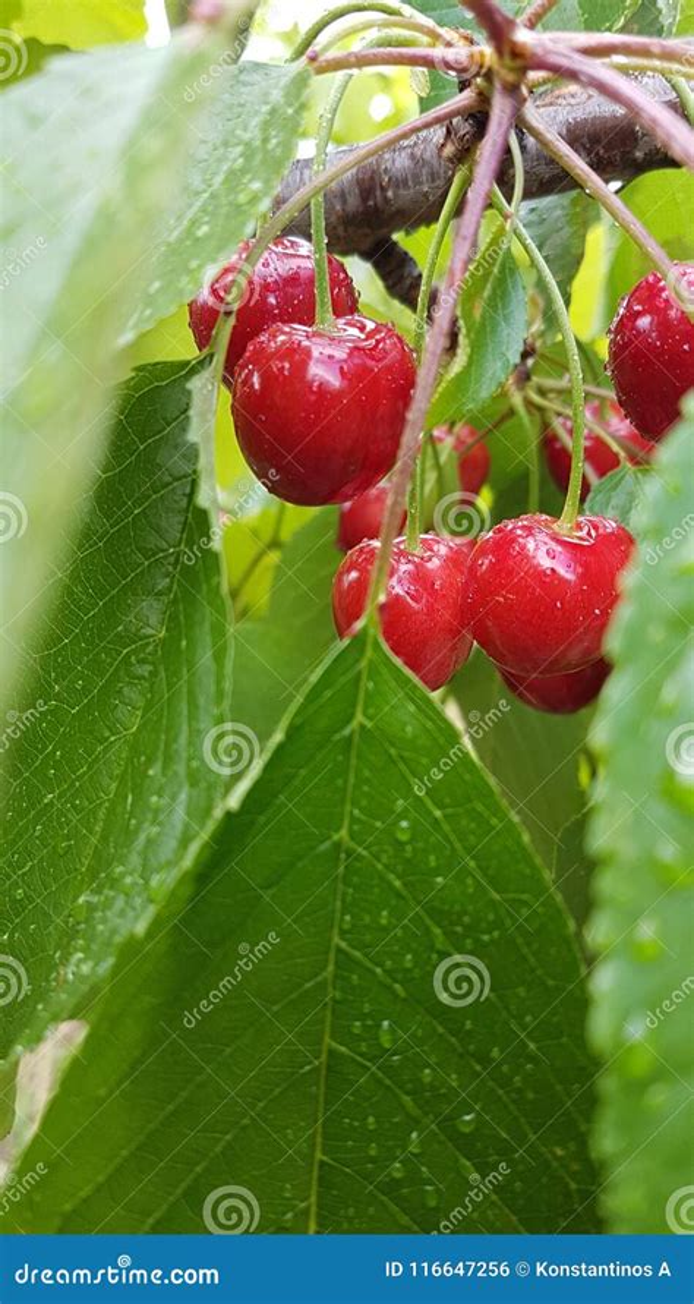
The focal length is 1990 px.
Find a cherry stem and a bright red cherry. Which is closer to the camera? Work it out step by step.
Cherry stem: pixel (444, 318), depth ≈ 19.3 cm
Bright red cherry: pixel (322, 408), depth ≈ 22.2 cm
Comparison: 19.3 < 22.2
Closer to the camera: cherry stem
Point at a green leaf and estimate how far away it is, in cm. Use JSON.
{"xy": [224, 179], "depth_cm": 20.3}
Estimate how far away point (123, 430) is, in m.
0.222
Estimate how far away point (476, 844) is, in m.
0.193
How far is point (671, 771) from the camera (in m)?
0.159
